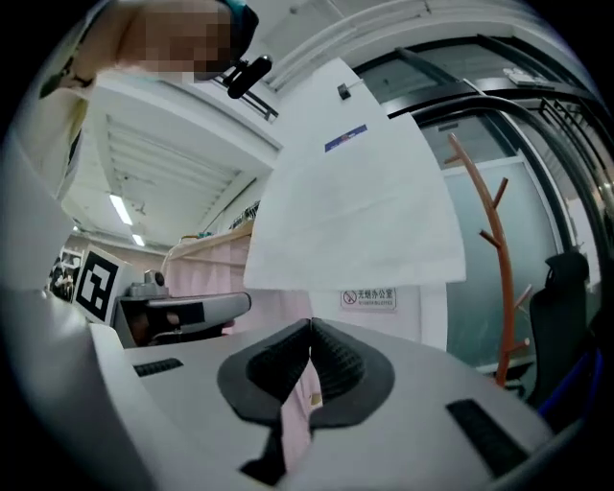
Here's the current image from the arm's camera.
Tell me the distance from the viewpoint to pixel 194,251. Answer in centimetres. approximately 29.6 centimetres
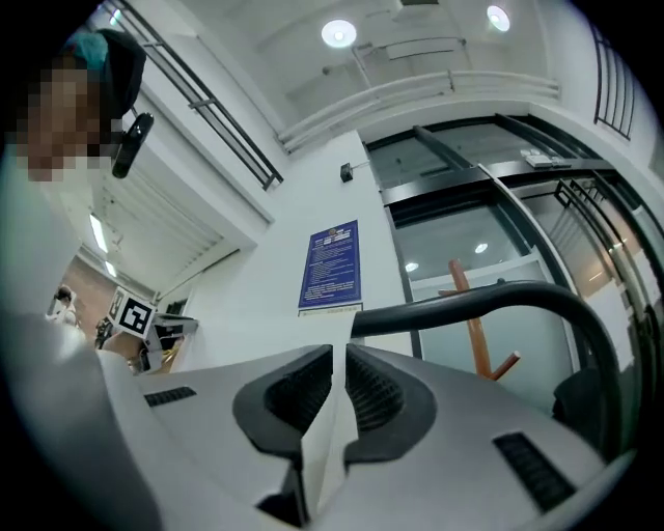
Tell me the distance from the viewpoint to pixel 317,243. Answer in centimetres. approximately 86.9 centimetres
